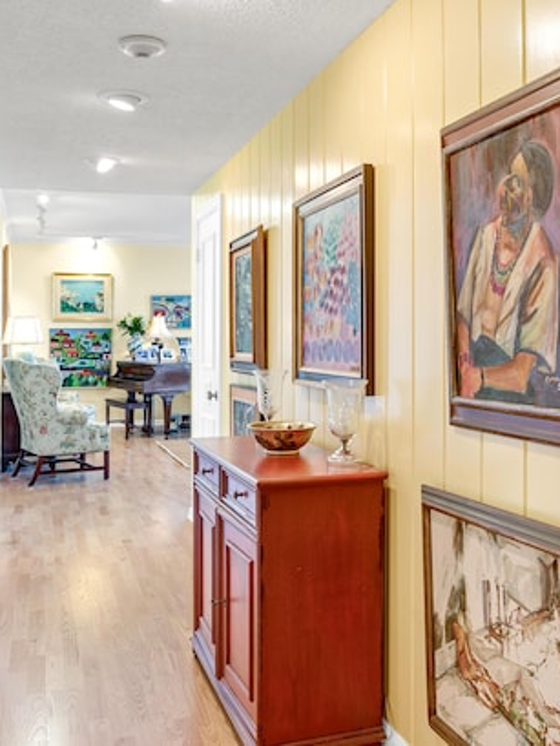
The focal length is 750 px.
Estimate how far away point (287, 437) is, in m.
2.637
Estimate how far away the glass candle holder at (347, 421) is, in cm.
247.3
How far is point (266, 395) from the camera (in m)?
3.363
